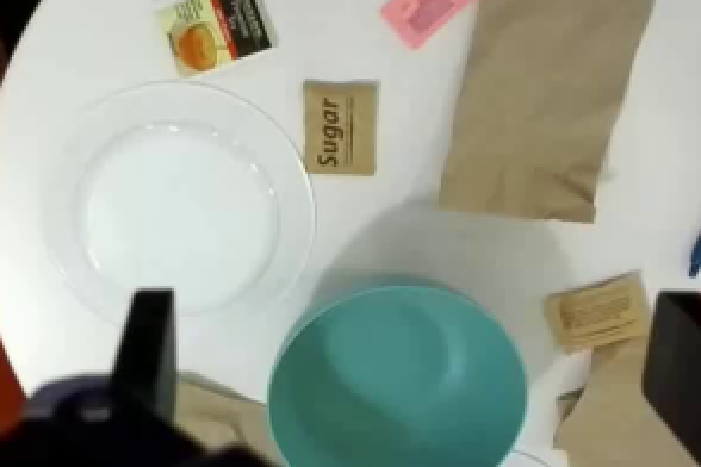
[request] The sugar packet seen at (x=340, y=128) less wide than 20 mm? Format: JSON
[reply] {"result": false}
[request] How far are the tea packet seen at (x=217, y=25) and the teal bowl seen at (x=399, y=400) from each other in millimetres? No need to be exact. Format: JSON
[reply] {"result_mm": 296}
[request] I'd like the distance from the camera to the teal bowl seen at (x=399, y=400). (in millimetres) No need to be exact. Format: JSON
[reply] {"result_mm": 634}
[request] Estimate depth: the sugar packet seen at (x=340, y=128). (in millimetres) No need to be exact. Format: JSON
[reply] {"result_mm": 572}
